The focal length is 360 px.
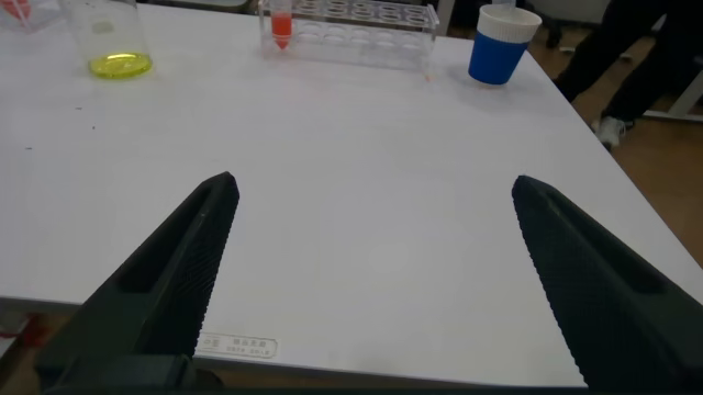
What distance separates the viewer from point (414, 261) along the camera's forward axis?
0.910 ft

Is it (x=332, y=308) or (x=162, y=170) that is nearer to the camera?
(x=332, y=308)

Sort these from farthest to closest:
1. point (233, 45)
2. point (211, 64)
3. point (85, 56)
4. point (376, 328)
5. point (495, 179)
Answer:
point (233, 45)
point (211, 64)
point (85, 56)
point (495, 179)
point (376, 328)

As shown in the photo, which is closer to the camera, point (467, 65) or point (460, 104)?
point (460, 104)

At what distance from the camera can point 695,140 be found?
1.905 m

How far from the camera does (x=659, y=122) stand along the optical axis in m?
2.022

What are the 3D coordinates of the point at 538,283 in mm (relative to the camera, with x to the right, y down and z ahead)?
(146, 63, 273)

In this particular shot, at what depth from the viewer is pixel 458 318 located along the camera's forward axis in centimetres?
24.6

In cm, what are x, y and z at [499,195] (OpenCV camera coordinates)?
(14.5, -0.5, 34.3)

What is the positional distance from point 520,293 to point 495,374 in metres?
0.070

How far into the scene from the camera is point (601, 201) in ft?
1.148

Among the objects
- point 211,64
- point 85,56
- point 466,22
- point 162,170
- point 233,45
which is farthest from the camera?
point 466,22

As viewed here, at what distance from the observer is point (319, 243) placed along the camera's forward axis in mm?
282

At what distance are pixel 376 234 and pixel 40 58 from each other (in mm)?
497

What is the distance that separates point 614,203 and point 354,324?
0.295 metres

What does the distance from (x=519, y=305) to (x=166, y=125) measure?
37.1cm

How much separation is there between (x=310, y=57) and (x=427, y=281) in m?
0.387

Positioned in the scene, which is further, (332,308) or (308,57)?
(308,57)

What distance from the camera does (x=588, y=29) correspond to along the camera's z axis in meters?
3.155

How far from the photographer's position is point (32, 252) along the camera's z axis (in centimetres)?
25.0

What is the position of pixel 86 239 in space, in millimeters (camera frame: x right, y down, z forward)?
(-195, 29, 263)

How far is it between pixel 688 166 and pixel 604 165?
6.275 ft

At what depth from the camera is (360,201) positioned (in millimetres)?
319
